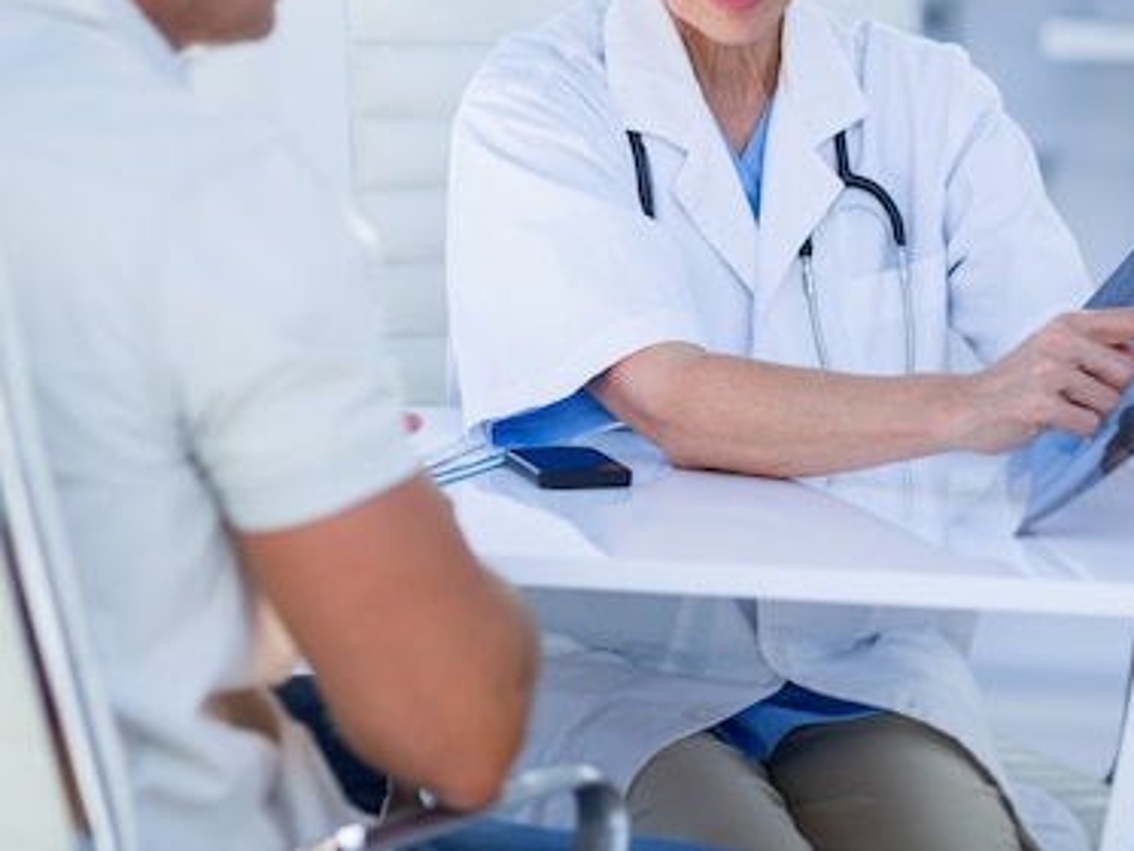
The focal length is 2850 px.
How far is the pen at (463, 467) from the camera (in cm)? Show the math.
Edge pixels: (431, 477), (505, 453)
Physical size across the line of sight ≈ 5.4 cm
Size in pixels = √((505 - 431)² + (477 - 453)²) = 78 px
Depth = focal length · physical size / size in pixels = 2850 · 5.4 / 78 = 197.3 cm
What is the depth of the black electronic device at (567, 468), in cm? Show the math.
Edge pixels: (509, 467), (628, 467)
Physical size across the line of sight ≈ 7.9 cm
Size in pixels = 628 - 509 = 119 px
Depth = focal length · physical size / size in pixels = 2850 · 7.9 / 119 = 189.2 cm
